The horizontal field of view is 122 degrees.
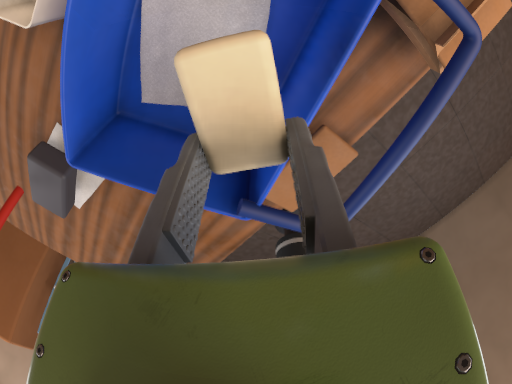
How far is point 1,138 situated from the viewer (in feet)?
0.996

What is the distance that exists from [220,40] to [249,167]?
0.065 metres

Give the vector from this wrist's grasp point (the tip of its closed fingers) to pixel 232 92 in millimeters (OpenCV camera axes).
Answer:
(-6, -8, -42)

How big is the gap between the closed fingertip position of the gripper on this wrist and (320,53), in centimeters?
11.4

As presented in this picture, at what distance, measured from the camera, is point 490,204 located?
1272 mm

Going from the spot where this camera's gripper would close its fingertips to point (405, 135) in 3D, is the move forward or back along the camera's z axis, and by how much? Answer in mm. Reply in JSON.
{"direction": "forward", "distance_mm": 36}

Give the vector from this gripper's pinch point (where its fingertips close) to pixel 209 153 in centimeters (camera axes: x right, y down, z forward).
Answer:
(-1.9, 1.6, -2.2)

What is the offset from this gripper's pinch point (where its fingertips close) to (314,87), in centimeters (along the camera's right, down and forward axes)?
(5.2, -4.8, 3.5)

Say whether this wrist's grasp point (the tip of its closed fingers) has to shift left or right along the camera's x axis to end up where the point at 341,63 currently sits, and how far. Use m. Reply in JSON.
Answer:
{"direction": "right", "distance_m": 0.065}

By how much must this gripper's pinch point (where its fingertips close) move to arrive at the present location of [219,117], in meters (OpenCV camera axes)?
(-0.012, 0.001, -0.035)

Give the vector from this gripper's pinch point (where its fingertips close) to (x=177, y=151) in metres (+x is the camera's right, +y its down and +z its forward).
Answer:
(-0.094, -0.015, 0.146)

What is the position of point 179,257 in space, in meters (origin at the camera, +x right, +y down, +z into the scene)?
(-0.030, 0.026, 0.089)

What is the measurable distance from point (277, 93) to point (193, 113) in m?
0.040

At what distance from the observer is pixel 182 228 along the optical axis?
0.088m

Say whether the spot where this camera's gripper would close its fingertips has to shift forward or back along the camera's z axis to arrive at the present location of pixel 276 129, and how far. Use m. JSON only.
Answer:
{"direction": "back", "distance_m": 0.030}

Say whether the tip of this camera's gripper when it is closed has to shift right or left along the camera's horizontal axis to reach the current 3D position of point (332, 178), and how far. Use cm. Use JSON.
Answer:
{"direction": "right", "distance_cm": 3.2}

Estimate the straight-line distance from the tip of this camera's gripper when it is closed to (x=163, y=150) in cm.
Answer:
17.6

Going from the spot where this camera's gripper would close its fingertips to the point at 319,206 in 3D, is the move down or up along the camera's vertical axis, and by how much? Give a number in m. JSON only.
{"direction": "down", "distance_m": 0.041}

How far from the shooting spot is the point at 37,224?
0.502 meters
